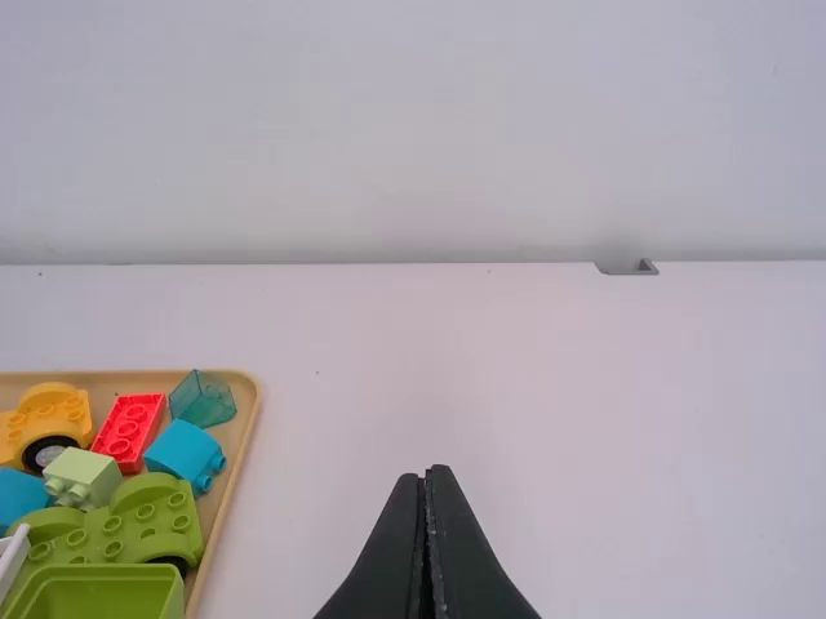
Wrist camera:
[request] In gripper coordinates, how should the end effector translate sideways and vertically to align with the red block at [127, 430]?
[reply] left by 20 cm / down by 14 cm
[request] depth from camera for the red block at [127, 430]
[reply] 33 cm
